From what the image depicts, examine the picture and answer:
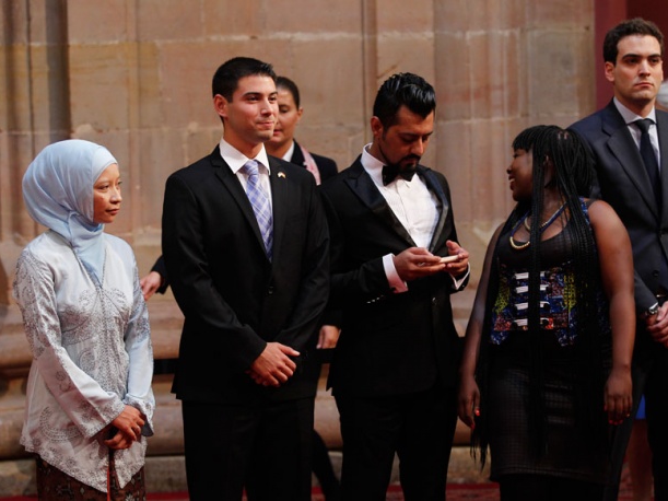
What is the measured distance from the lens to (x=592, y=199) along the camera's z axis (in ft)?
26.3

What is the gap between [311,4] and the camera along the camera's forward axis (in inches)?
462

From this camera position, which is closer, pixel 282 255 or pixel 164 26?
pixel 282 255

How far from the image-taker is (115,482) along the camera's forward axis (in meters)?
7.33

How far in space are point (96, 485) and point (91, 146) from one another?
3.83 feet

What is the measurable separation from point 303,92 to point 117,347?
4.50m

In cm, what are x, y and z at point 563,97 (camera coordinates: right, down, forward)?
(124, -82, 1189)

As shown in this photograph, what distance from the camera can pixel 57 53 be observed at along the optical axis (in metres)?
11.7

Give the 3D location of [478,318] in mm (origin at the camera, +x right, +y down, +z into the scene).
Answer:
(530, 251, 8100)

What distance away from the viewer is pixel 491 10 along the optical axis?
11.8 metres

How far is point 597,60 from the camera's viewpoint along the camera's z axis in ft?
41.6

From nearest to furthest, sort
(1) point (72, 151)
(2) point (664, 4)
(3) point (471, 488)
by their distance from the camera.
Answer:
(1) point (72, 151), (3) point (471, 488), (2) point (664, 4)

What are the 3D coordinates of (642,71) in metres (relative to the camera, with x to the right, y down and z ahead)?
(1.21, -0.70, 8.69)

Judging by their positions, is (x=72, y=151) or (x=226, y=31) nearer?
(x=72, y=151)

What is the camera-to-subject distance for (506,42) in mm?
11869

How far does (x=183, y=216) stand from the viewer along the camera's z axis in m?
7.67

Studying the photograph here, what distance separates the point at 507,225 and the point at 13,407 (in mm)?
3966

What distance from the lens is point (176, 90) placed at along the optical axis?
38.4 ft

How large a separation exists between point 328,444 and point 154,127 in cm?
192

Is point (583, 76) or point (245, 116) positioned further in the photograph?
point (583, 76)

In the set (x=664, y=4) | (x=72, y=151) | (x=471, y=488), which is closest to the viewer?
(x=72, y=151)

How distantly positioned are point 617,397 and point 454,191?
13.8ft

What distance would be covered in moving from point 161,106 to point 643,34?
143 inches
